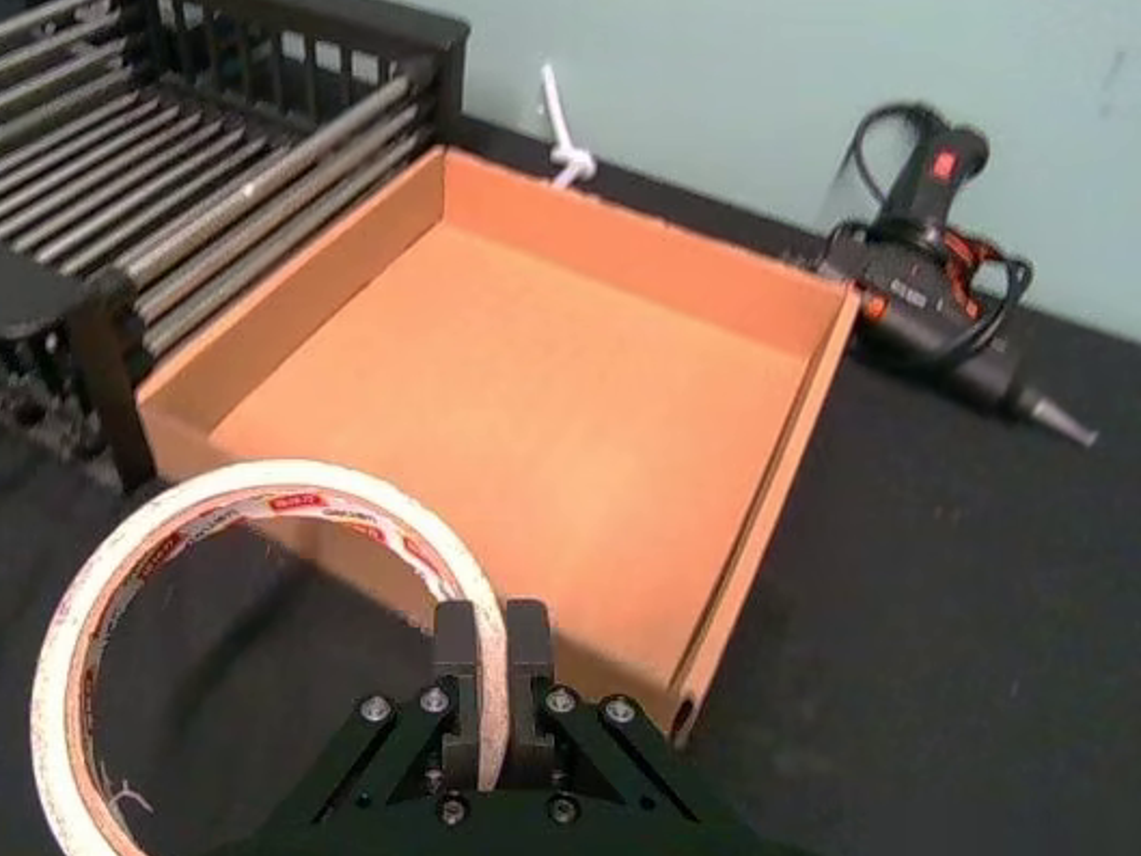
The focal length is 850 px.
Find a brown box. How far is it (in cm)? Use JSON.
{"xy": [587, 378], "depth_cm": 35.2}
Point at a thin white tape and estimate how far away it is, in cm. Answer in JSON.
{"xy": [266, 490], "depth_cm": 19.0}
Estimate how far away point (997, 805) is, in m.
0.23
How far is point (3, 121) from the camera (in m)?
0.44
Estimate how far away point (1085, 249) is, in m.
0.38
